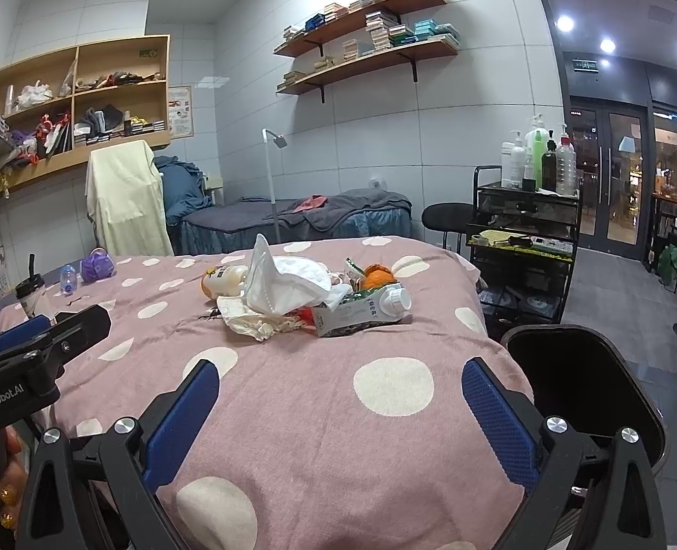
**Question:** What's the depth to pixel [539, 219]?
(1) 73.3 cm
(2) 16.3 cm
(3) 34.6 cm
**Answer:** 1

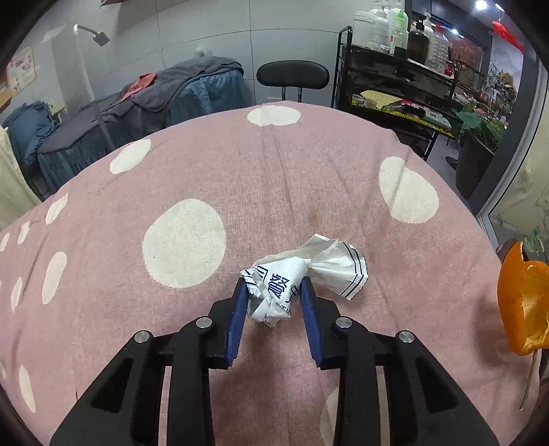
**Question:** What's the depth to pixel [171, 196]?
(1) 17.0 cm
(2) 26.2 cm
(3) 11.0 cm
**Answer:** 1

